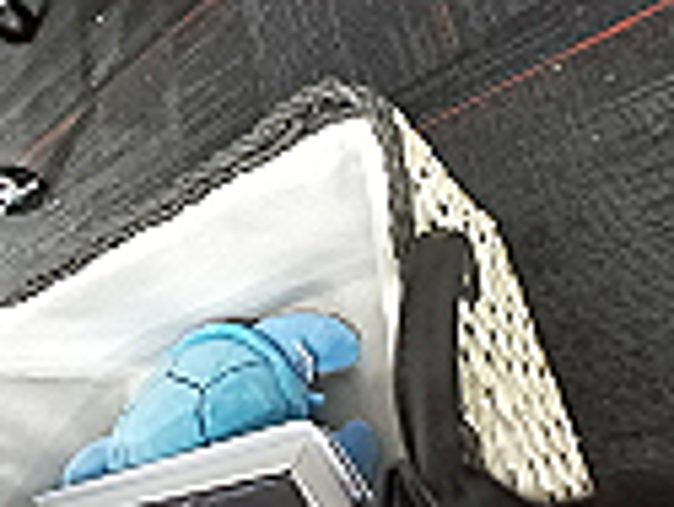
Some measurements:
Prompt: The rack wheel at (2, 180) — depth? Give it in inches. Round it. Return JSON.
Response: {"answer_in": 27}

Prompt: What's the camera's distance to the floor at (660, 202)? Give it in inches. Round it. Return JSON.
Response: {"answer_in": 12}

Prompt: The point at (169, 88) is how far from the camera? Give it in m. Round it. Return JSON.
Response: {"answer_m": 0.60}

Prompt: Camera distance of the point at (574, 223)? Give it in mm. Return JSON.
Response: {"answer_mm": 322}

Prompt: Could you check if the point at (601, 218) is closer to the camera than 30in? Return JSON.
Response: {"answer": true}

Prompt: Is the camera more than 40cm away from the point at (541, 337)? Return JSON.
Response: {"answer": false}

